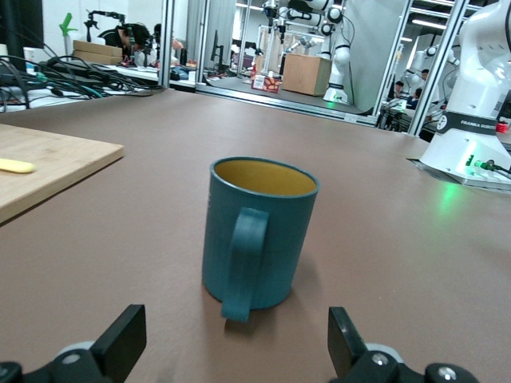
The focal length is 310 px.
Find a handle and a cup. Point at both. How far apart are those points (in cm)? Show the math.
Handle: pixel (247, 242), depth ≈ 17.8 cm
Cup: pixel (261, 199), depth ≈ 19.4 cm
Difference in the image plane ≈ 2.6 cm
Depth difference = 19.4 − 17.8 = 1.6 cm
Straight-line distance = √(difference in the image plane² + depth difference²) = √(2.6² + 1.6²) = 3.1 cm
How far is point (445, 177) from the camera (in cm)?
75.7
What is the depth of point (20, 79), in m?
0.691
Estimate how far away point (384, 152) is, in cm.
92.5
